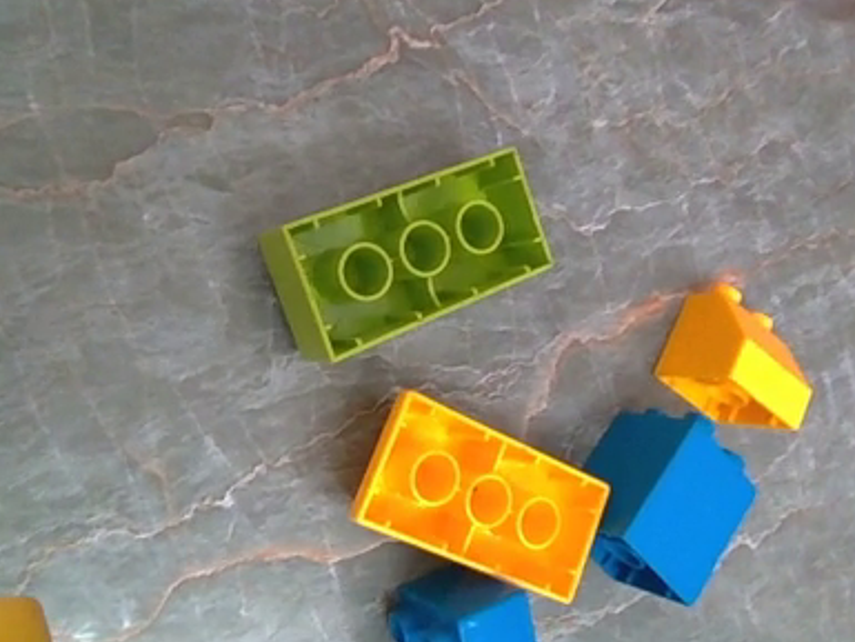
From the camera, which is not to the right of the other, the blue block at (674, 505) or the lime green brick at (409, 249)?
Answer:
the lime green brick
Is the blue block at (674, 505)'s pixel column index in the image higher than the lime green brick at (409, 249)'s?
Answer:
yes
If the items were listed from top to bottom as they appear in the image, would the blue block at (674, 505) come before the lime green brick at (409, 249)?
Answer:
no
